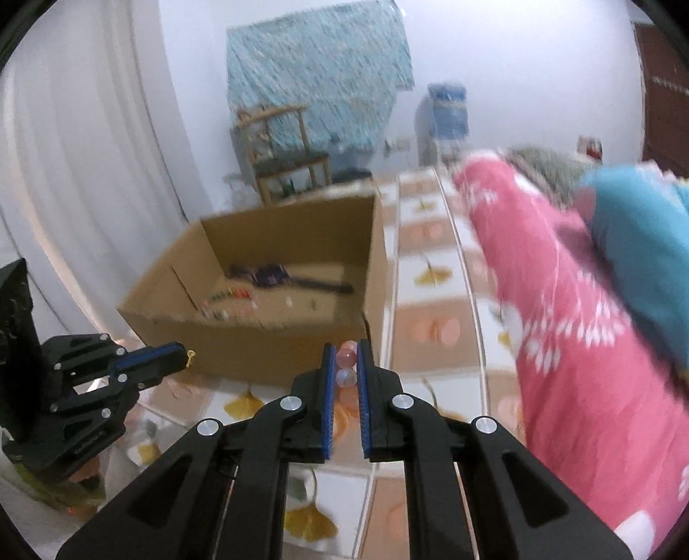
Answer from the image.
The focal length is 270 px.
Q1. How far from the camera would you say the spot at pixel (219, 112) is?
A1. ~154.8 centimetres

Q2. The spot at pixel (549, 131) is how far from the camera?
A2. ~133.8 centimetres

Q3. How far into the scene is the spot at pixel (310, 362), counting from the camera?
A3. ~21.6 centimetres

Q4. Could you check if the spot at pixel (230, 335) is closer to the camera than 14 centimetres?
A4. No

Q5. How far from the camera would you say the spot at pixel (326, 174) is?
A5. ~137.7 centimetres

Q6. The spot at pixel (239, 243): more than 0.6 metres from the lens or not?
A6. No

